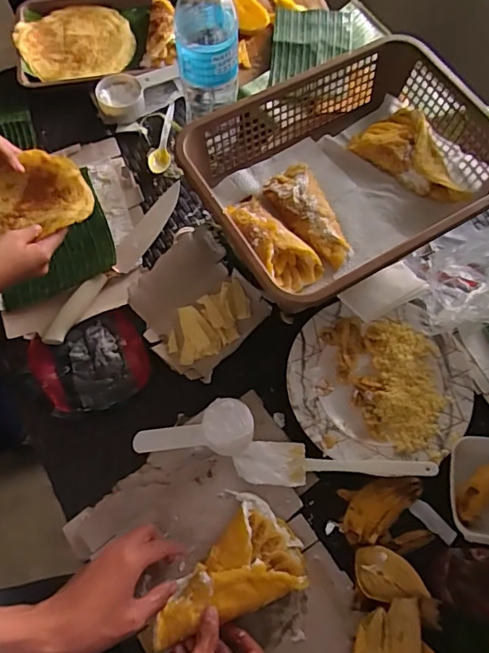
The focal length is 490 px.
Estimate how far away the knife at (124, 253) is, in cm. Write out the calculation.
Edge pixels: (180, 192), (43, 342)
Real size across the view ≈ 27.7 cm
Size in the image = sqrt((180 - 43)^2 + (342 - 192)^2) = 203 px
Depth = focal length * real size / size in the image = 490 * 27.7 / 203 = 66.9 cm
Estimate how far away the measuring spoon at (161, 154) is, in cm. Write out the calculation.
Edge pixels: (168, 106), (164, 172)
Real size across the view ≈ 10.3 cm
Size in the image = sqrt((168 - 164)^2 + (172 - 106)^2) = 66 px
Depth = focal length * real size / size in the image = 490 * 10.3 / 66 = 76.5 cm
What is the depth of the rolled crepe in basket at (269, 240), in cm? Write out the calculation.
Edge pixels: (249, 200), (307, 286)
Real size across the view ≈ 12.4 cm
Size in the image = sqrt((307 - 249)^2 + (286 - 200)^2) = 104 px
Depth = focal length * real size / size in the image = 490 * 12.4 / 104 = 58.4 cm
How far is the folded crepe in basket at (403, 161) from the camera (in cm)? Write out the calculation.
Edge pixels: (400, 107), (458, 202)
Real size across the view ≈ 14.5 cm
Size in the image = sqrt((458 - 400)^2 + (202 - 107)^2) = 111 px
Depth = focal length * real size / size in the image = 490 * 14.5 / 111 = 64.0 cm
